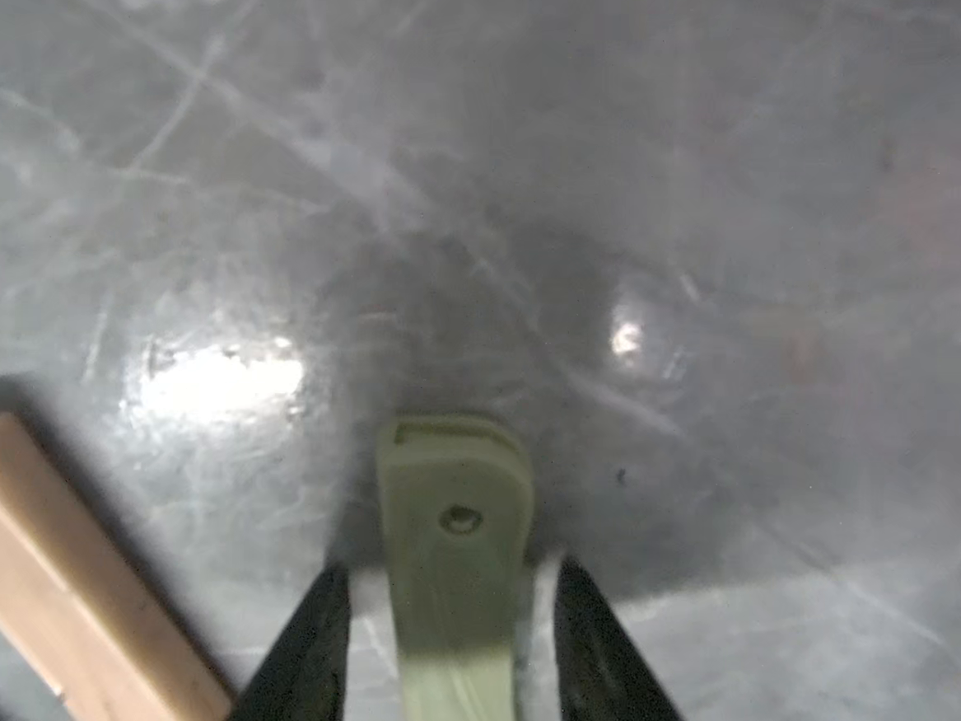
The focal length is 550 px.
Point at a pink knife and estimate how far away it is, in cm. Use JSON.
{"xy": [48, 573], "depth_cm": 8.3}
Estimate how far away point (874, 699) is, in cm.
10.4
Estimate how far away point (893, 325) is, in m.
0.07
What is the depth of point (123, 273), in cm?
7.3
